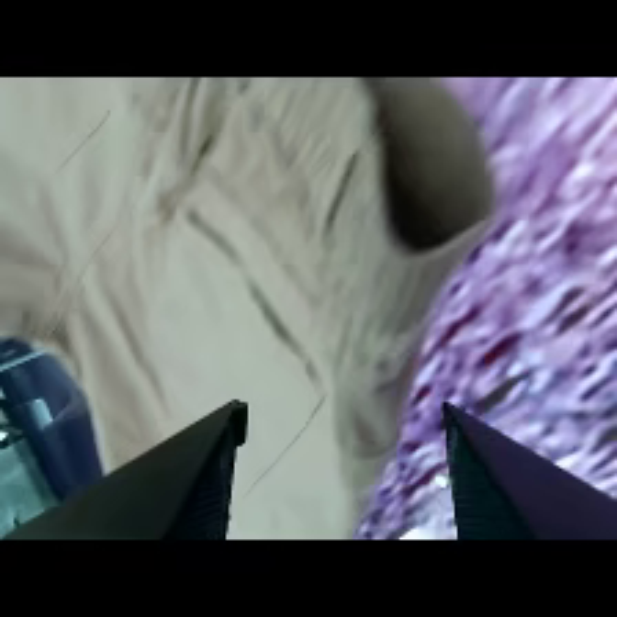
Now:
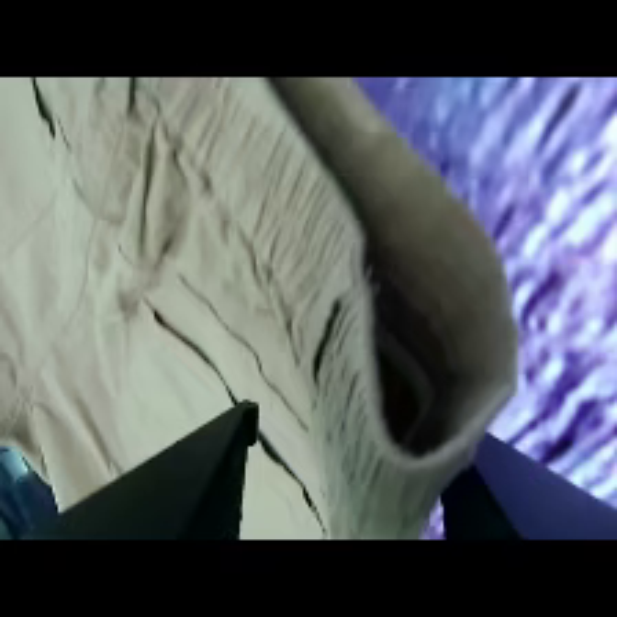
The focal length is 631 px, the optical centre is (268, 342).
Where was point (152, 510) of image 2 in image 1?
on the gripper
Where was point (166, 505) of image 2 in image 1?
on the gripper
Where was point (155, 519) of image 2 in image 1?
on the gripper
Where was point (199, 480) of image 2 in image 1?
on the gripper
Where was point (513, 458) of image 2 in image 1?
on the gripper
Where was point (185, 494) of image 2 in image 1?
on the gripper
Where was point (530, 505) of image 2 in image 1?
on the gripper
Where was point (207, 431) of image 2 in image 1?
on the gripper
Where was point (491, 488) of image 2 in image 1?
on the gripper
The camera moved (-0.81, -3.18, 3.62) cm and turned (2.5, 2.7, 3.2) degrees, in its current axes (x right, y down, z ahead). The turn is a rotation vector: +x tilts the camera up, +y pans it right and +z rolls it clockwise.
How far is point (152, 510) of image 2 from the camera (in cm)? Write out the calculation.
Match in image 1: it moves with the camera, so can't triangulate
Estimated depth: about 10.5 cm
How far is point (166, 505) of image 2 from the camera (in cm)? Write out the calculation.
Match in image 1: it moves with the camera, so can't triangulate
Estimated depth: about 10.8 cm
